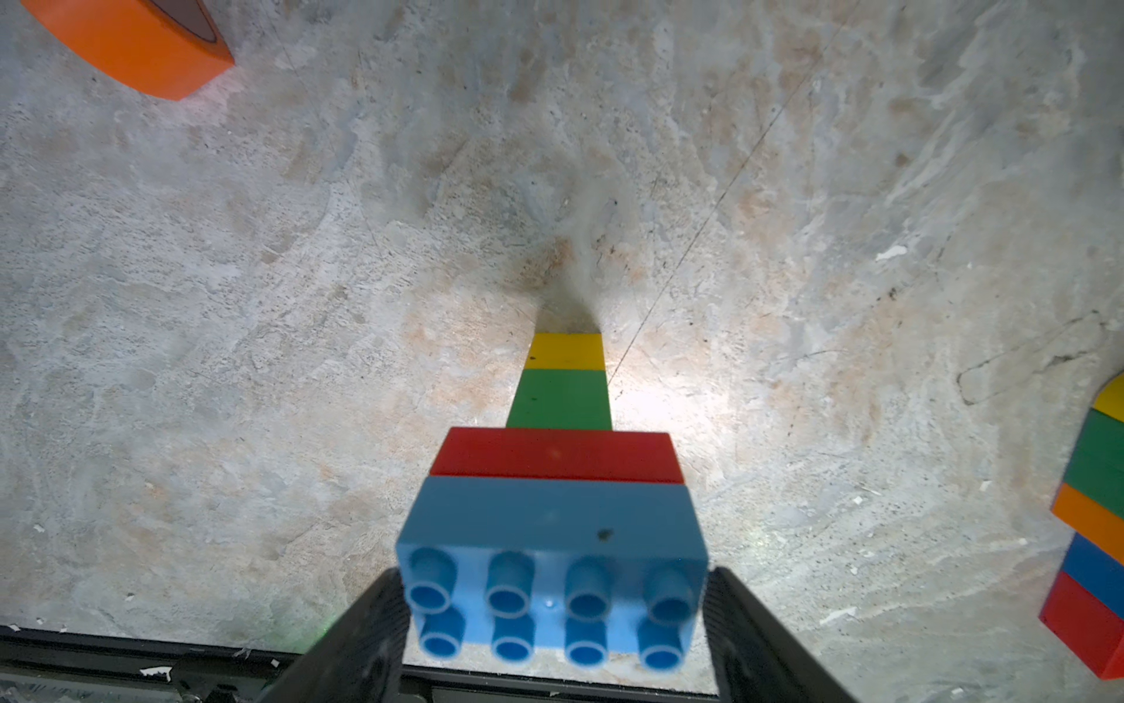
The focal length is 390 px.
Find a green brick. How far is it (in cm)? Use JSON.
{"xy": [559, 399], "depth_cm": 13.4}
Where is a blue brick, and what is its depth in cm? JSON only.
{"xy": [603, 543], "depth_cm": 8.0}
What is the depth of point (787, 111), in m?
0.146
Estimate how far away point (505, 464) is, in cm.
9.8
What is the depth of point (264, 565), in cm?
26.0
